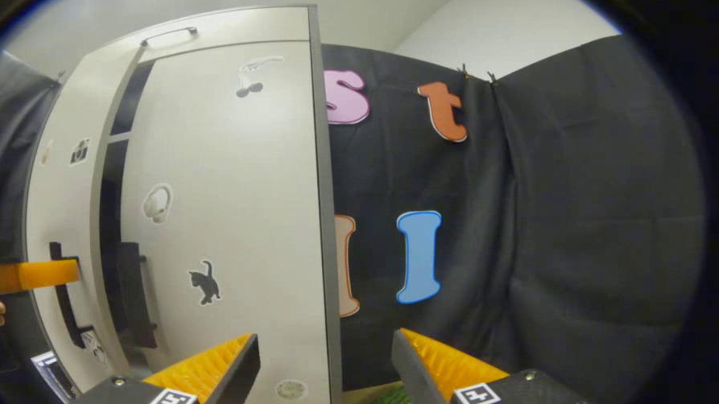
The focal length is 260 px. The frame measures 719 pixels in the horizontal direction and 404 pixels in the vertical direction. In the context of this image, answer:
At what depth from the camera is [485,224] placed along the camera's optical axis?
791mm

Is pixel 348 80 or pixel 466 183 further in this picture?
pixel 466 183

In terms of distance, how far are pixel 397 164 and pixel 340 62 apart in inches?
16.86

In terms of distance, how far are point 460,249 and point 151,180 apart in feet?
2.679

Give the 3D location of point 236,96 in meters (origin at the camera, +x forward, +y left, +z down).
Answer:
(0.282, 0.152, -0.161)

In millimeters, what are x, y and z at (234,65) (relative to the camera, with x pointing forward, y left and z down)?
(289, 165, -228)

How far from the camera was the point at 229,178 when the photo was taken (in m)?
0.265

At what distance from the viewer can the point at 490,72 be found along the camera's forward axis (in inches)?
35.48

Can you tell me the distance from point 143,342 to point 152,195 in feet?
0.666

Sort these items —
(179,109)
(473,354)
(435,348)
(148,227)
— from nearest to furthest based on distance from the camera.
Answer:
1. (435,348)
2. (148,227)
3. (179,109)
4. (473,354)

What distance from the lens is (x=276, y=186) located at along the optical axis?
0.278 metres

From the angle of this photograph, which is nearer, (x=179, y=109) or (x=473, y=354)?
(x=179, y=109)

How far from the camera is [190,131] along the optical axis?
260 millimetres

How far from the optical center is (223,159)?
0.266 m

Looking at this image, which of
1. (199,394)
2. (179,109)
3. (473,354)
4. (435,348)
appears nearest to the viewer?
(199,394)

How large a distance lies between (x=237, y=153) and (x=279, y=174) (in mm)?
60

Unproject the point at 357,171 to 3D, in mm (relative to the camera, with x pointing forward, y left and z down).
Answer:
(706, 3, -97)

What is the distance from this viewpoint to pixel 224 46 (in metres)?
0.295

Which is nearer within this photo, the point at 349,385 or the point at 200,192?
the point at 200,192

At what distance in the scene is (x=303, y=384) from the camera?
25.5cm

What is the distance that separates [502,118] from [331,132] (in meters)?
0.698

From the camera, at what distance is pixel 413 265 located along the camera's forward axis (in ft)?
2.416

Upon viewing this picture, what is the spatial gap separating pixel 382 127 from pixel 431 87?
0.300m
